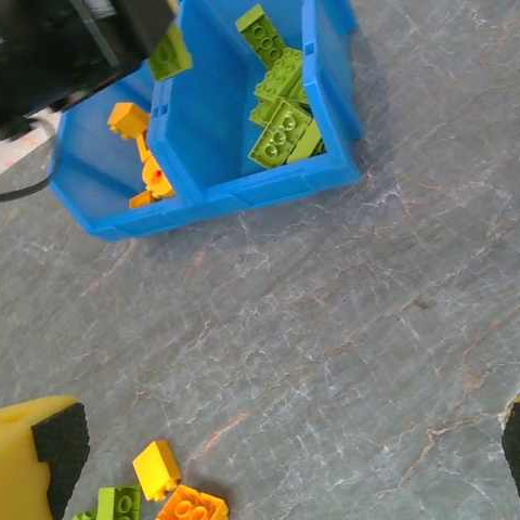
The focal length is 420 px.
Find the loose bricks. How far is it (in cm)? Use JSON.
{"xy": [160, 469], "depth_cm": 37.1}
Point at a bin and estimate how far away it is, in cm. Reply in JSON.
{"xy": [269, 190], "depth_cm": 37.4}
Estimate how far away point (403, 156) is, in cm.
37.3
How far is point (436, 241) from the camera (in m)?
0.336
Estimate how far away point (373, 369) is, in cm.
32.7
